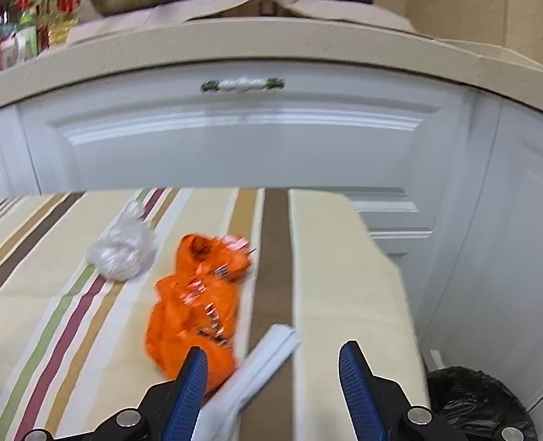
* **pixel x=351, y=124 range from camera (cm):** 51.2
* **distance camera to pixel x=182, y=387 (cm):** 8.6
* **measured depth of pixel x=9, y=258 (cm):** 28.1
